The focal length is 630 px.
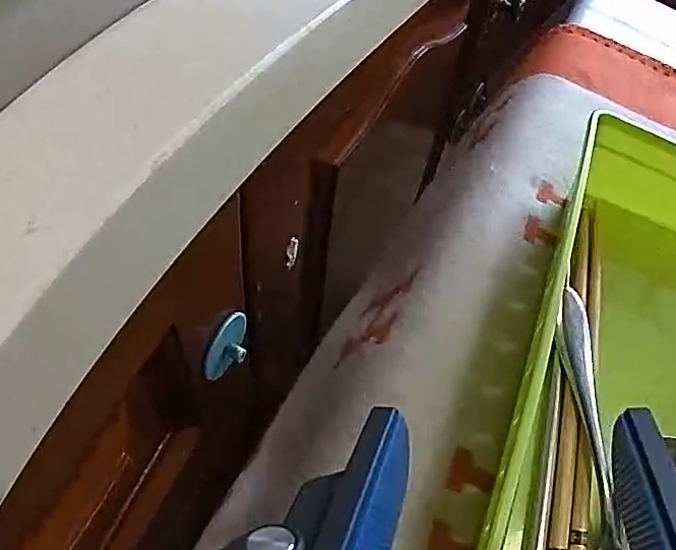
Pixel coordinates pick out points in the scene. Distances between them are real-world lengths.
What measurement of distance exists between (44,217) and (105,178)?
0.057ft

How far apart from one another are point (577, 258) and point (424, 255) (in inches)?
2.69

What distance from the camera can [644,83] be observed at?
14.26 inches

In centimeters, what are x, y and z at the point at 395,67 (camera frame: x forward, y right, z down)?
(38.0, 3.3, -13.1)

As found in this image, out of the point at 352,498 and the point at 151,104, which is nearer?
the point at 352,498

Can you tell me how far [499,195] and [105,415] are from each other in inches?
7.75

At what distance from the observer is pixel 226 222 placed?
0.25 m

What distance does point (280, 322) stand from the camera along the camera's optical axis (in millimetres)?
372

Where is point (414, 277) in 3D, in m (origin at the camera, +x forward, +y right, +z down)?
(0.260, 0.032, 0.001)

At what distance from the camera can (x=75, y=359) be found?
14.2 cm

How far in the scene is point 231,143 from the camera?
0.17 metres

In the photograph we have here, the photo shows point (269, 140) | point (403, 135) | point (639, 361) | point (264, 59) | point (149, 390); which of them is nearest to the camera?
point (264, 59)

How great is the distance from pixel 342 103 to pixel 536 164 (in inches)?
4.08

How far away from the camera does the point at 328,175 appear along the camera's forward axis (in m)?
0.36

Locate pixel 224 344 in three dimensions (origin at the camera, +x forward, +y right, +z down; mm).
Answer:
(293, -55, 32)

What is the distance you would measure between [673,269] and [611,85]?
149mm

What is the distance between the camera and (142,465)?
0.28 m

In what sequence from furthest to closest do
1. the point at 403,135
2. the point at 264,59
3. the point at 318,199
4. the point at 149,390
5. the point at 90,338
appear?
1. the point at 403,135
2. the point at 318,199
3. the point at 149,390
4. the point at 264,59
5. the point at 90,338

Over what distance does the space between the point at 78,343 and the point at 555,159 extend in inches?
9.85

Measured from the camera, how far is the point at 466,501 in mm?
199

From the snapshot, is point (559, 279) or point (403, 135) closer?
point (559, 279)

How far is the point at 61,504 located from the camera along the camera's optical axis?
0.21 m

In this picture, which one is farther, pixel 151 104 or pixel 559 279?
pixel 559 279
